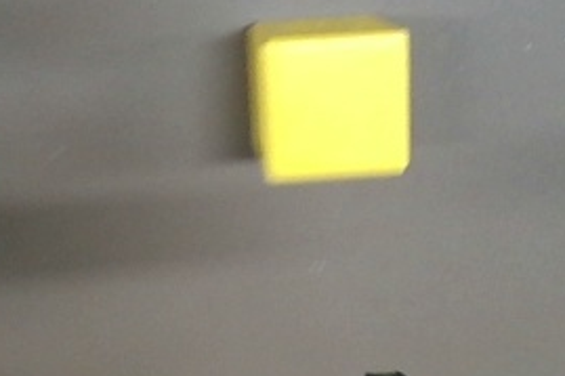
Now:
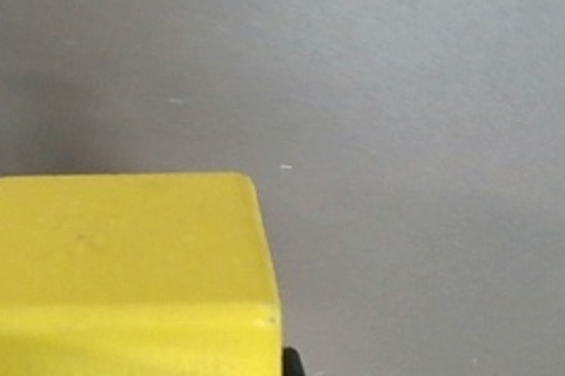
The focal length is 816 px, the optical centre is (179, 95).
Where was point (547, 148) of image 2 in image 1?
out of view
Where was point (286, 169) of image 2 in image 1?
out of view
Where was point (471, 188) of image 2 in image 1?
out of view
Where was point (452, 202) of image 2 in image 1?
out of view
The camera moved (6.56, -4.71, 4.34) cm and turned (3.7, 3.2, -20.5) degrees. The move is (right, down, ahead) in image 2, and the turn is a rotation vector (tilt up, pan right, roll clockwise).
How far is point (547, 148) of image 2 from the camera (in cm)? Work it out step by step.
Same point in image 1: out of view, so can't triangulate
Estimated depth ≈ 26.9 cm
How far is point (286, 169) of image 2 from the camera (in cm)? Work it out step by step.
Same point in image 1: out of view, so can't triangulate
Estimated depth ≈ 27.1 cm
